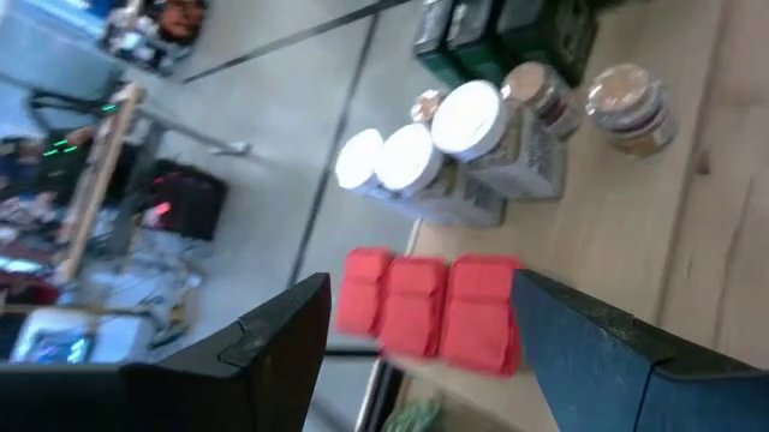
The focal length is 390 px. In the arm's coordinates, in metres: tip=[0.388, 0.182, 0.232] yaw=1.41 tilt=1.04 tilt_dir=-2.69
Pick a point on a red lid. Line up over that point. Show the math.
Red lid: at (417, 275)
Where the gripper would land: (623, 346)
Gap right in the picture ≈ -0.087 m
Gap up in the picture ≈ 0.045 m
Picture right, in the arm's axes = (cos(yaw), sin(yaw)) = (cos(1.41), sin(1.41)) = (0.160, 0.987)
Picture up, in the arm's axes = (-sin(yaw), cos(yaw)) = (-0.987, 0.160)
Move = gap right * picture right + gap up * picture up = -0.087 * (0.160, 0.987) + 0.045 * (-0.987, 0.160) = (-0.058, -0.079) m
Goal = tip + move = (0.388, 0.182) + (-0.058, -0.079) = (0.330, 0.103) m
Distance to move = sqrt((-0.058)^2 + (-0.079)^2) = 0.098 m
Already lined up (within 0.02 m)? 0.098 >= 0.02, so no
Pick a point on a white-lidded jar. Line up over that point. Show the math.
White-lidded jar: at (489, 132)
Where the gripper would land: (623, 346)
Gap right in the picture ≈ -0.014 m
Gap up in the picture ≈ 0.106 m
Picture right, in the arm's axes = (cos(yaw), sin(yaw)) = (cos(1.41), sin(1.41)) = (0.160, 0.987)
Picture up, in the arm's axes = (-sin(yaw), cos(yaw)) = (-0.987, 0.160)
Move = gap right * picture right + gap up * picture up = -0.014 * (0.160, 0.987) + 0.106 * (-0.987, 0.160) = (-0.107, 0.003) m
Goal = tip + move = (0.388, 0.182) + (-0.107, 0.003) = (0.281, 0.185) m
Distance to move = sqrt((-0.107)^2 + 0.003^2) = 0.107 m
Already lined up (within 0.02 m)? 0.107 >= 0.02, so no
